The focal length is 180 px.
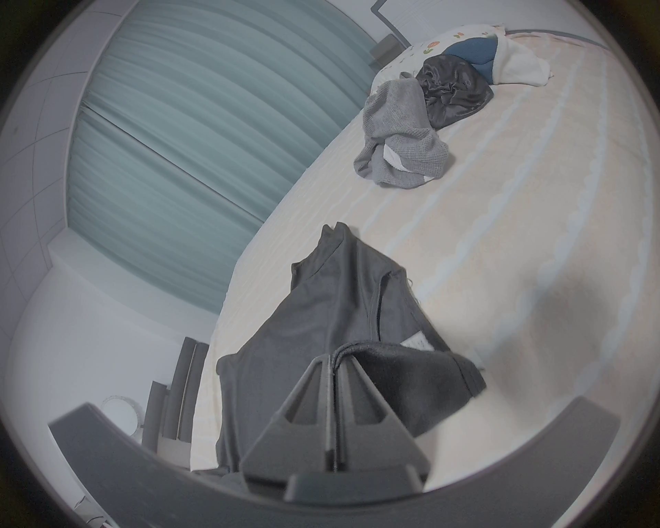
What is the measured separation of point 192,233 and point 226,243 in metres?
0.347

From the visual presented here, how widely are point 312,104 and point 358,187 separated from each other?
114.4 cm

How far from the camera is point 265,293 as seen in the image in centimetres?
47.9

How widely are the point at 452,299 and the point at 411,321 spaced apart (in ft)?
0.137

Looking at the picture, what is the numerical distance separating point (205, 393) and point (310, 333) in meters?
0.692

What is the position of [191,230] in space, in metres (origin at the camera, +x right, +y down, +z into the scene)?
(-1.299, -0.320, 1.400)

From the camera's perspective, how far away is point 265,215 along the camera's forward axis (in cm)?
145.3

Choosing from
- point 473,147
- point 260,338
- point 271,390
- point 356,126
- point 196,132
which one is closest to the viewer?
point 473,147

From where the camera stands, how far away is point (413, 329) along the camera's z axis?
0.147 metres

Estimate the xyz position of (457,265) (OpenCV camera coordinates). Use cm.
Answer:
(11.9, 0.1, 14.3)

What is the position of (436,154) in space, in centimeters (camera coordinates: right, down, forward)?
(13.5, -13.9, 18.0)

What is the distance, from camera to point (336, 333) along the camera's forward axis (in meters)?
0.204

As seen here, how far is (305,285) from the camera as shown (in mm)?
306

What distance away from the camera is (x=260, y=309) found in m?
0.448

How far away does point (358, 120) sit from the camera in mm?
721

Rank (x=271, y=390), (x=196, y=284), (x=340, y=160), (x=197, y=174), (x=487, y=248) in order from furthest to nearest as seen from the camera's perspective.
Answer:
(x=196, y=284), (x=197, y=174), (x=340, y=160), (x=271, y=390), (x=487, y=248)

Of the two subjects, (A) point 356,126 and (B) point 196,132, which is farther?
(B) point 196,132

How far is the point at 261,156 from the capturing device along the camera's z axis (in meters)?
1.153

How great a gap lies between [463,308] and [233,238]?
1756mm

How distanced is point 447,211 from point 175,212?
191.5 centimetres

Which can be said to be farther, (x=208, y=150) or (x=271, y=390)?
(x=208, y=150)

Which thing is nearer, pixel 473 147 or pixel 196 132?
pixel 473 147

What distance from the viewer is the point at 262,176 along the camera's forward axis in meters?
1.250
